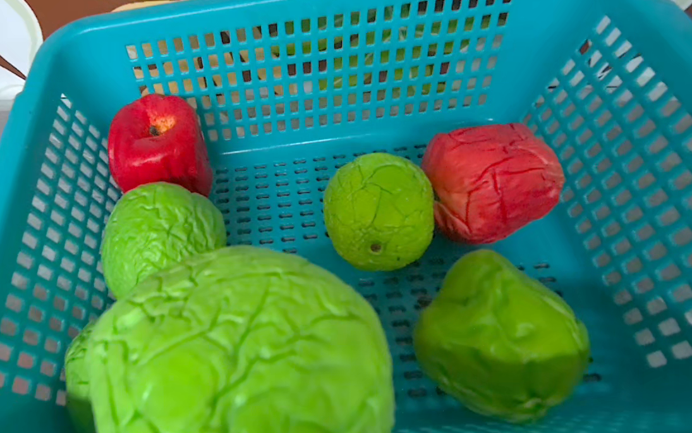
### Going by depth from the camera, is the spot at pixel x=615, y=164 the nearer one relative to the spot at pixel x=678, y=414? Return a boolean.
False

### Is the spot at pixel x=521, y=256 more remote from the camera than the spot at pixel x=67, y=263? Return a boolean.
True

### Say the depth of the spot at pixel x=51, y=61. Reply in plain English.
The distance from the camera to the spot at pixel x=51, y=61 comes out to 0.226 m.

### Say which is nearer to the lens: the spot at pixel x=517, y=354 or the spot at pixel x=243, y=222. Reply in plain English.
The spot at pixel x=517, y=354 and the spot at pixel x=243, y=222 differ in depth, and the closer of them is the spot at pixel x=517, y=354.

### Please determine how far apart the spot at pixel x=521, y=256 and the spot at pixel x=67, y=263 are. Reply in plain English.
A string stretched from the spot at pixel x=521, y=256 to the spot at pixel x=67, y=263 would measure 0.274 m.

